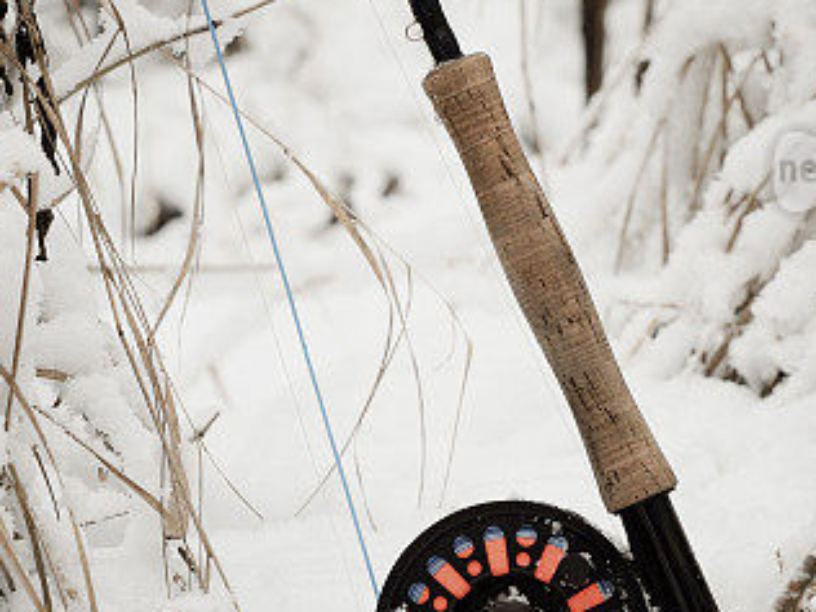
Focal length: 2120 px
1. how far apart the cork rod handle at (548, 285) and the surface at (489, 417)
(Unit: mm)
268mm.
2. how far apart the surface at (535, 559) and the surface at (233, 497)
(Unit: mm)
252mm.
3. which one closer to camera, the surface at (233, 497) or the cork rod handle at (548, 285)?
The cork rod handle at (548, 285).
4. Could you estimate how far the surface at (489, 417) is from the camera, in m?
1.024m.
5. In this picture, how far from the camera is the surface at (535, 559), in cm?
75.8cm.
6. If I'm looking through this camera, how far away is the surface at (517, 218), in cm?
76.9cm.
